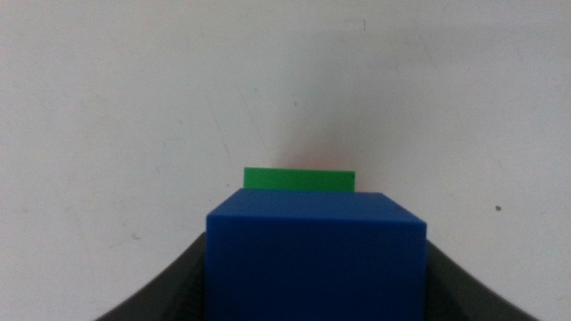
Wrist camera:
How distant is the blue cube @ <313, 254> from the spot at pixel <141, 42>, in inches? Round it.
9 inches
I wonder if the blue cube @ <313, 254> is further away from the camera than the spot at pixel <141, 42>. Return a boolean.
False
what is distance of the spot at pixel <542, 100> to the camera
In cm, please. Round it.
27 centimetres
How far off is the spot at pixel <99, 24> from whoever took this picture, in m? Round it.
0.29 metres
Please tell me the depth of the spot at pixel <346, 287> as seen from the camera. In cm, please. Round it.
11 centimetres
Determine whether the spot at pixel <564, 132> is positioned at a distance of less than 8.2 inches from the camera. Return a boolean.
False
